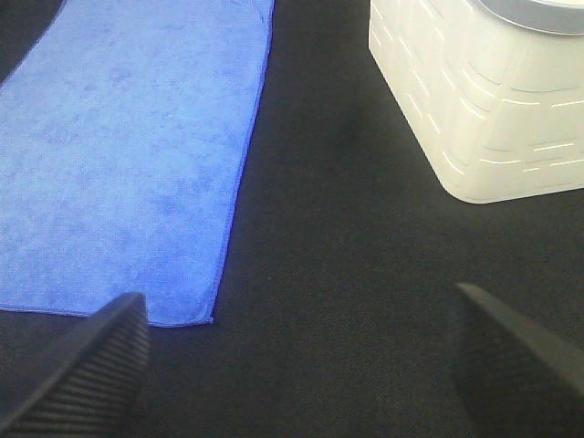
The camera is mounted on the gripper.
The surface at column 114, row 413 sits 0.10 meters from the camera.
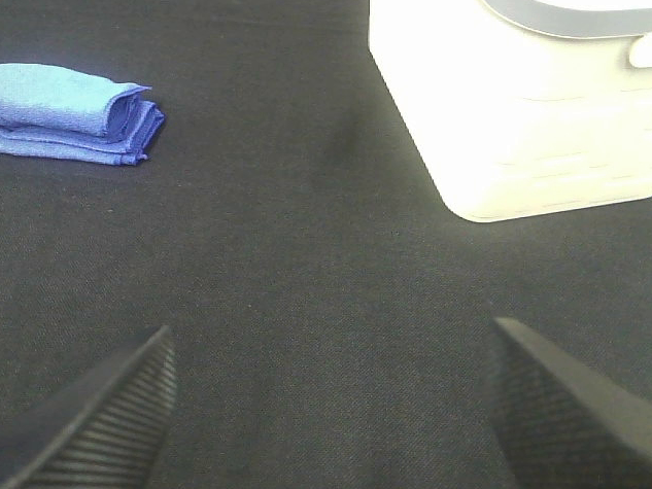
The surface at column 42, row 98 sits 0.45 meters from the camera.
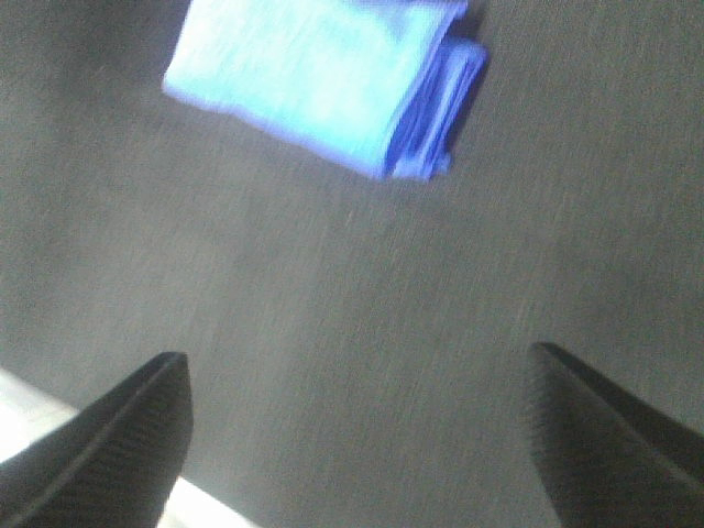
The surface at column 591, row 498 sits 0.09 meters from the camera.
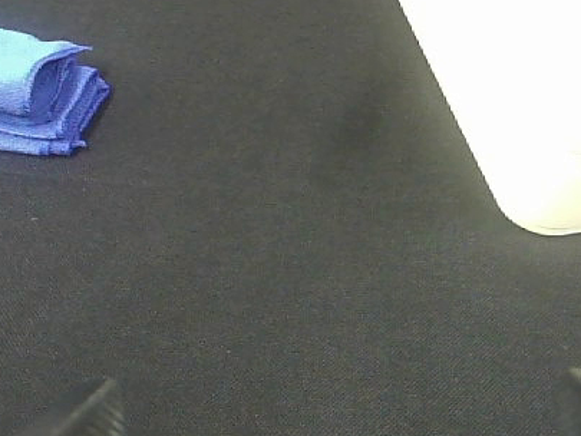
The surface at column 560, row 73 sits 0.35 meters from the camera.
